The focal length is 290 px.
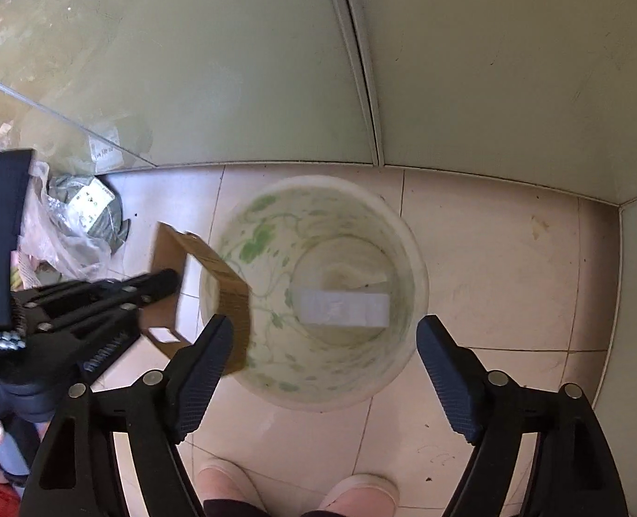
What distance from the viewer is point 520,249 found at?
275 mm

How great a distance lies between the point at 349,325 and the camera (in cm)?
32.0

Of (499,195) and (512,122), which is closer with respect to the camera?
(512,122)

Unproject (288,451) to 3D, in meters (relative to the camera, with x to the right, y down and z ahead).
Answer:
(-0.044, 0.277, 0.344)

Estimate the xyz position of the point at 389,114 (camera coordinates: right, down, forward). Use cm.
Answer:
(4.4, -9.0, 16.0)

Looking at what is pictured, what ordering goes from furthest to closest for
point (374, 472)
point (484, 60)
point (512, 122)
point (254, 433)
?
point (254, 433) > point (374, 472) > point (512, 122) > point (484, 60)

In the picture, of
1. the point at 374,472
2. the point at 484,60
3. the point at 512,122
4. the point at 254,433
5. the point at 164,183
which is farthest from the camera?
the point at 164,183

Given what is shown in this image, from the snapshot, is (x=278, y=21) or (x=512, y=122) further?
(x=512, y=122)

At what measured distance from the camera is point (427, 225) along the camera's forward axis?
0.305 meters

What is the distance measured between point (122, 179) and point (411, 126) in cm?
54.8

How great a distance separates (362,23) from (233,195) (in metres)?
0.335

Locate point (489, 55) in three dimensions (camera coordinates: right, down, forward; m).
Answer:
(0.075, -0.088, 0.085)

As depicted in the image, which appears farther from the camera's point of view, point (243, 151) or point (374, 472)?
point (374, 472)

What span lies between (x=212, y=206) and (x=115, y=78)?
27.9 cm

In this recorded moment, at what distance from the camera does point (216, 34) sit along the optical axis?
0.101m

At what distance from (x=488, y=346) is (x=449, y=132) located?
0.794 feet

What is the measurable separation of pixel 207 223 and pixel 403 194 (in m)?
0.282

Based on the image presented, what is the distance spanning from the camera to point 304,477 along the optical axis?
13.16 inches

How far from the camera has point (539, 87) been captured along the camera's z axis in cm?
9.0

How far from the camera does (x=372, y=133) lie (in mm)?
195

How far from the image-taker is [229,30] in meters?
0.099

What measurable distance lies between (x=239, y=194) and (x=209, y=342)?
326 millimetres

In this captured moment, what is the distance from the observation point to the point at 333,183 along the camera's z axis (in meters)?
0.189
